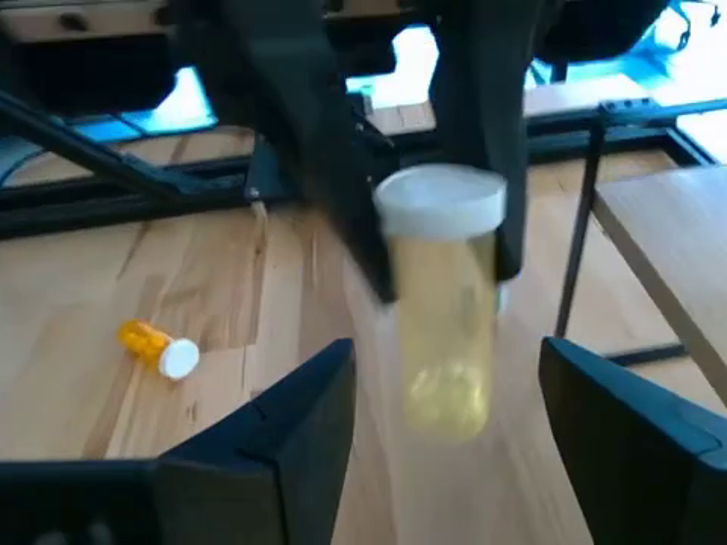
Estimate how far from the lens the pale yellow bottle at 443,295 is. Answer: 11.0 cm
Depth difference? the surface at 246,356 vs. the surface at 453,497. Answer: 9.4 cm
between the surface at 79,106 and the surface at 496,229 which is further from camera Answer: The surface at 79,106
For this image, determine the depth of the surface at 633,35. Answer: 14.2 cm
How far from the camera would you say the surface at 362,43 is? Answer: 13.6 cm
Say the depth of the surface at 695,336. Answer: 15.4 cm
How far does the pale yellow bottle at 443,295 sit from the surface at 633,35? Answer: 10.6 cm
